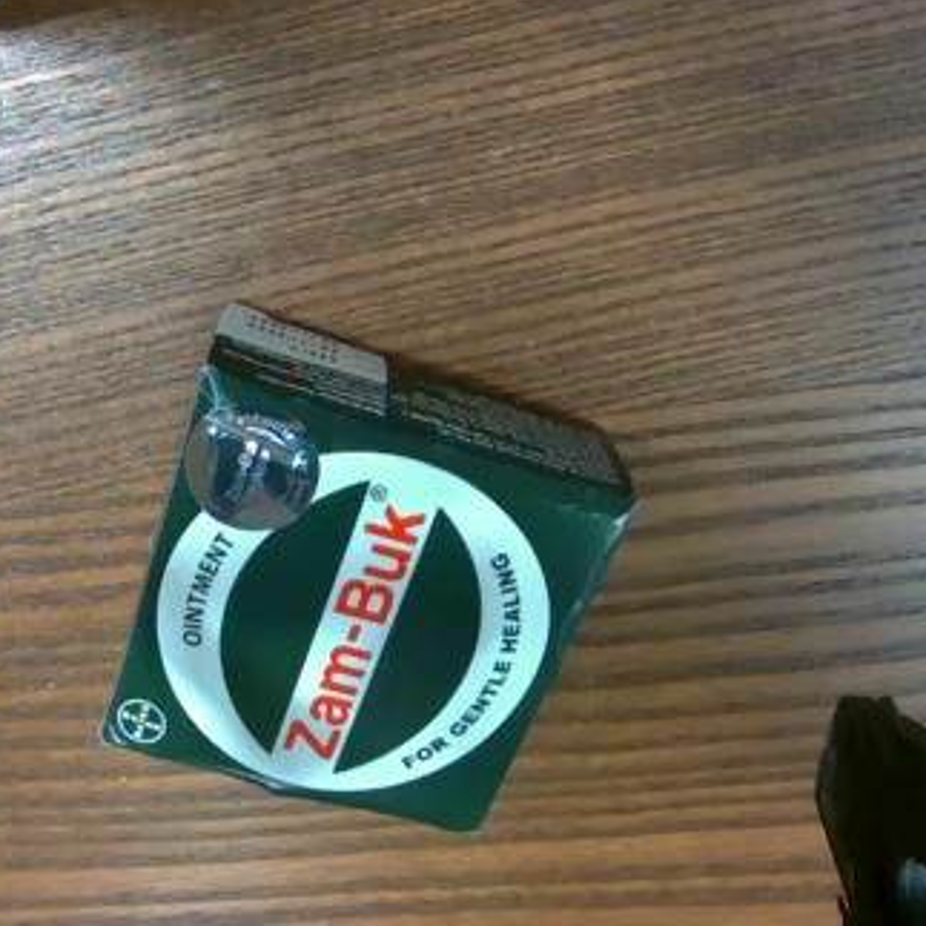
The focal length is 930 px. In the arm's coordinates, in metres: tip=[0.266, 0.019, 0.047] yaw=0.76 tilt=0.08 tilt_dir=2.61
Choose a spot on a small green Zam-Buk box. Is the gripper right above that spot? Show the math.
Small green Zam-Buk box: at (394, 523)
Where the gripper would land: (378, 574)
Error right in the picture: about 0.002 m
Error up in the picture: about 0.008 m
Picture right, in the arm's axes = (cos(yaw), sin(yaw)) = (cos(0.76), sin(0.76)) = (0.725, 0.689)
Picture up, in the arm's axes = (-sin(yaw), cos(yaw)) = (-0.689, 0.725)
Move = error right * picture right + error up * picture up = 0.002 * (0.725, 0.689) + 0.008 * (-0.689, 0.725) = (-0.004, 0.007) m
New position = tip + move = (0.266, 0.019) + (-0.004, 0.007) = (0.262, 0.026) m
Length of the move = sqrt((-0.004)^2 + 0.007^2) = 0.008 m
Lined up (within 0.02 m)? 0.008 < 0.02, so yes
